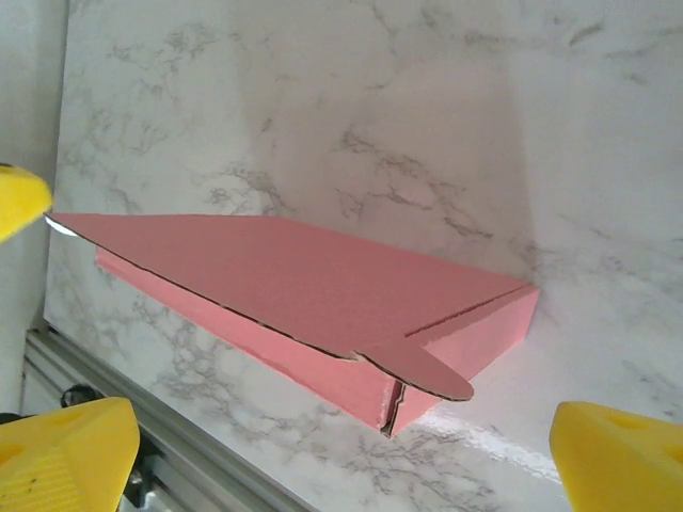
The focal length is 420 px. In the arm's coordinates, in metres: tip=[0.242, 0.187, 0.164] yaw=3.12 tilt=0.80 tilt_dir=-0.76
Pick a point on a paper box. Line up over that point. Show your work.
Paper box: pixel (385, 330)
Where the gripper would land: (397, 400)
Gap right in the picture ≈ -0.004 m
Gap up in the picture ≈ 0.018 m
Picture right, in the arm's axes = (cos(yaw), sin(yaw)) = (cos(3.12), sin(3.12)) = (-1.000, 0.022)
Picture up, in the arm's axes = (-sin(yaw), cos(yaw)) = (-0.022, -1.000)
Move = gap right · picture right + gap up · picture up = -0.004 · (-1.000, 0.022) + 0.018 · (-0.022, -1.000) = (0.004, -0.018) m
Goal = tip + move = (0.242, 0.187) + (0.004, -0.018) = (0.246, 0.169) m
Distance to move = √(0.004² + (-0.018)²) = 0.018 m
Lined up before the move (within 0.02 m)? 0.018 < 0.02, so yes
